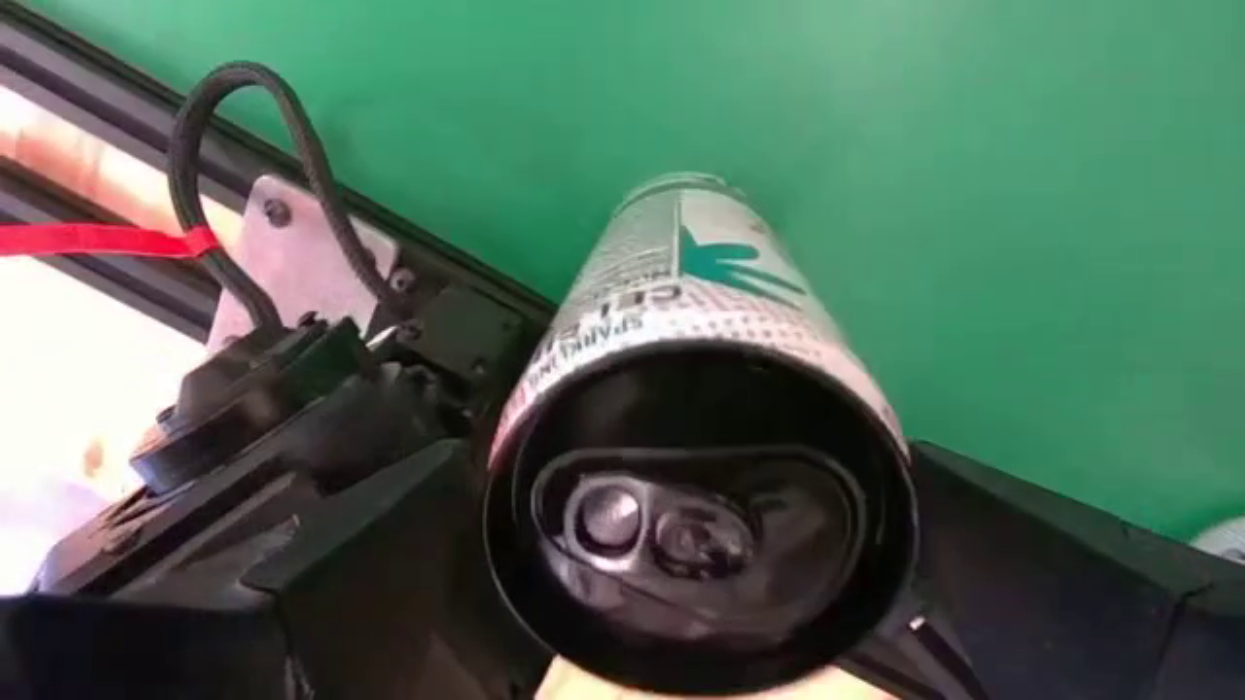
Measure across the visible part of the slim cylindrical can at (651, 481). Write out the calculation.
Physical span ≈ 5.6 cm
Endpoints: (498, 587), (848, 347)
Span in pixels = sqrt((848 - 498)^2 + (587 - 347)^2) = 424 px
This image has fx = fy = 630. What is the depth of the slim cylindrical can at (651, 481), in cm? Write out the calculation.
Distance from the camera = focal length * physical span / span in pixels = 630 * 5.6 / 424 = 8.3 cm
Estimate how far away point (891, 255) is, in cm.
23.0
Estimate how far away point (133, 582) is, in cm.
8.6
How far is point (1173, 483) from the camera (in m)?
0.260
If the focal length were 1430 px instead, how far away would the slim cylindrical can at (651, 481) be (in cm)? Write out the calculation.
Distance from the camera = focal length * physical span / span in pixels = 1430 * 5.6 / 424 = 18.9 cm
